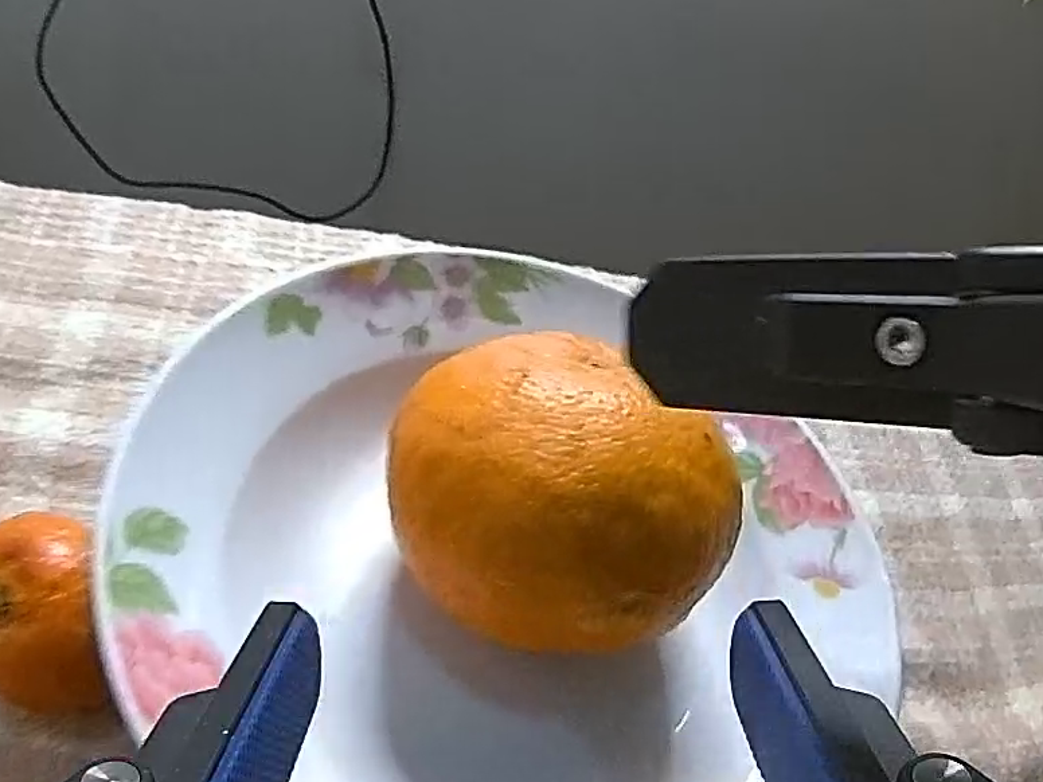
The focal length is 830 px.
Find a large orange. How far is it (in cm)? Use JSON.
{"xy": [559, 507], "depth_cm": 13.9}
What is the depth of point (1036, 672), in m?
0.232
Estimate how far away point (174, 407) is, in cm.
16.5
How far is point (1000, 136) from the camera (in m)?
0.586
